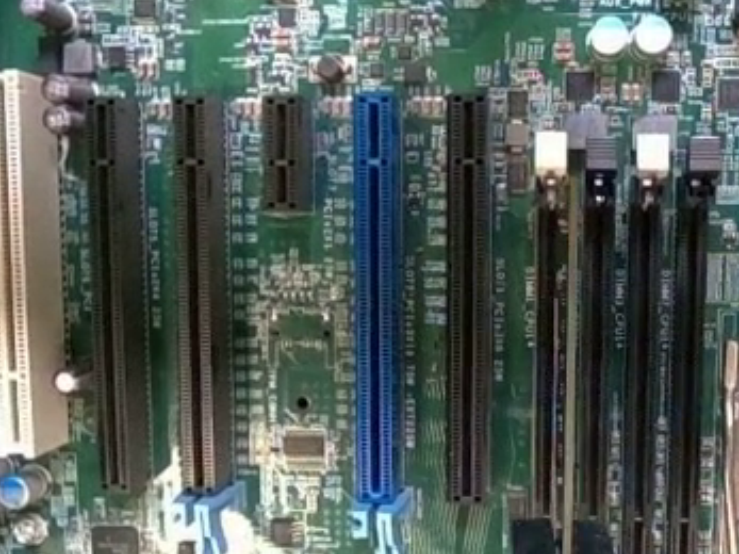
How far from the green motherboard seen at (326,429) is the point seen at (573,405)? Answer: 5.8 centimeters
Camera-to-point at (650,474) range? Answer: 18.1 centimeters
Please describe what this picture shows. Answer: The picture shows a close view of a computer motherboard with several long vertical slots, memory slots on the right, and many small electronic components.
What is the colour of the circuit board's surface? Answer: The surface of the circuit board is green.
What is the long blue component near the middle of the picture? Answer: A PCIe expansion slot
